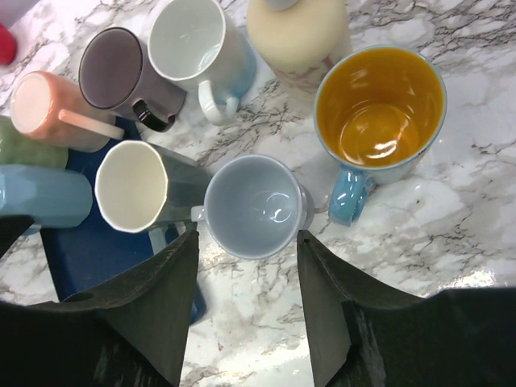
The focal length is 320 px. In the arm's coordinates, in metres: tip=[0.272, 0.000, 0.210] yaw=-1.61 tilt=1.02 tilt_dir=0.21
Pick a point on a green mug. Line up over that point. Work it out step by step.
Green mug: pixel (18, 149)
Where the gripper would land: (323, 231)
Offset right in the image ≈ -0.372 m
Offset up in the image ≈ 0.106 m
Image right, in the arm's axes = (cos(yaw), sin(yaw)) = (cos(-1.61), sin(-1.61)) = (-0.039, -0.999)
Image up, in the arm's axes = (-sin(yaw), cos(yaw)) = (0.999, -0.039)
Move = offset right × image right + offset up × image up = -0.372 × (-0.039, -0.999) + 0.106 × (0.999, -0.039) = (0.120, 0.367) m
Target = tip + move = (0.272, 0.000) + (0.120, 0.367) = (0.392, 0.367) m
Length of the move = √(0.120² + 0.367²) = 0.386 m
Lined up already (within 0.02 m)? 0.386 ≥ 0.02, so no
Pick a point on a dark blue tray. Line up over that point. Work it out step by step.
Dark blue tray: pixel (90, 253)
Where the gripper would land: (323, 231)
Offset right in the image ≈ -0.324 m
Offset up in the image ≈ -0.030 m
Image right, in the arm's axes = (cos(yaw), sin(yaw)) = (cos(-1.61), sin(-1.61)) = (-0.039, -0.999)
Image up, in the arm's axes = (-sin(yaw), cos(yaw)) = (0.999, -0.039)
Move = offset right × image right + offset up × image up = -0.324 × (-0.039, -0.999) + (-0.030) × (0.999, -0.039) = (-0.017, 0.325) m
Target = tip + move = (0.272, 0.000) + (-0.017, 0.325) = (0.255, 0.325) m
Length of the move = √((-0.017)² + 0.325²) = 0.325 m
Lined up already (within 0.02 m)? 0.325 ≥ 0.02, so no
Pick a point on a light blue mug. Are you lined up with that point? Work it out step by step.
Light blue mug: pixel (54, 197)
Where the gripper would land: (323, 231)
Offset right in the image ≈ -0.319 m
Offset up in the image ≈ 0.045 m
Image right, in the arm's axes = (cos(yaw), sin(yaw)) = (cos(-1.61), sin(-1.61)) = (-0.039, -0.999)
Image up, in the arm's axes = (-sin(yaw), cos(yaw)) = (0.999, -0.039)
Move = offset right × image right + offset up × image up = -0.319 × (-0.039, -0.999) + 0.045 × (0.999, -0.039) = (0.057, 0.317) m
Target = tip + move = (0.272, 0.000) + (0.057, 0.317) = (0.329, 0.317) m
Length of the move = √(0.057² + 0.317²) = 0.322 m
Lined up (within 0.02 m)? 0.322 ≥ 0.02, so no
